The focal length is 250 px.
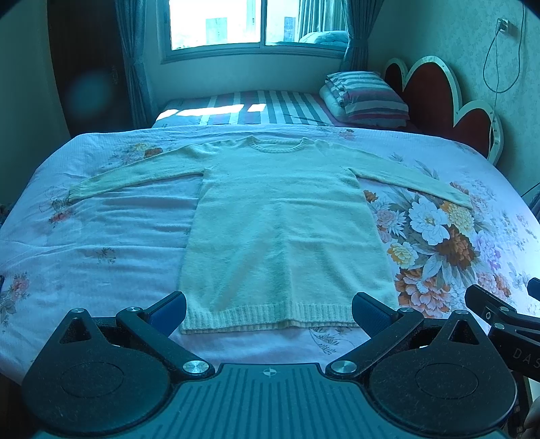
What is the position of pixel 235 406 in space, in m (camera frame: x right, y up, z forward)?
(-0.008, -0.040, 0.049)

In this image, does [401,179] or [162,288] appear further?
[401,179]

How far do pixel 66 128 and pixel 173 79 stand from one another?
1332 millimetres

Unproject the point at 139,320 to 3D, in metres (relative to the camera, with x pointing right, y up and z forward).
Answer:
(-0.051, -0.034, 0.085)

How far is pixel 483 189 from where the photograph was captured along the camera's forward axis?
0.622 m

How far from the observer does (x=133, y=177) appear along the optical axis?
1.911 feet

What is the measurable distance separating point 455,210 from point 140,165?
2.849 feet

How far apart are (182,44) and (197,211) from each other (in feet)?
7.102

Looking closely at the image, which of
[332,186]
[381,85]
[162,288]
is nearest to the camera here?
[162,288]

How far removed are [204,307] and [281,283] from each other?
0.123 meters

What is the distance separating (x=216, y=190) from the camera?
21.60 inches

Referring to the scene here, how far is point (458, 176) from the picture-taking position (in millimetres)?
658

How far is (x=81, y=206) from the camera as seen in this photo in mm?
507

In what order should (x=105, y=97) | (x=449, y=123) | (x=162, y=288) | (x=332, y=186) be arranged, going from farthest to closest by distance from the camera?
1. (x=105, y=97)
2. (x=449, y=123)
3. (x=332, y=186)
4. (x=162, y=288)

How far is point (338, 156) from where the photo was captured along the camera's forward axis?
67.1cm

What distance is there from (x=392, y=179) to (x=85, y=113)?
8.902ft

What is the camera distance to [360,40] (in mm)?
1594

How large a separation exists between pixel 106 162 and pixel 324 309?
736 millimetres

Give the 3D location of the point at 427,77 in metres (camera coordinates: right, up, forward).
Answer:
(1.121, 1.128, 1.291)

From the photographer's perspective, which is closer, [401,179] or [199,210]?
[199,210]

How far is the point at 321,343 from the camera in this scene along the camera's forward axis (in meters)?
0.325

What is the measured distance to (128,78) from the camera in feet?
5.254

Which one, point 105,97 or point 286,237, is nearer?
point 286,237
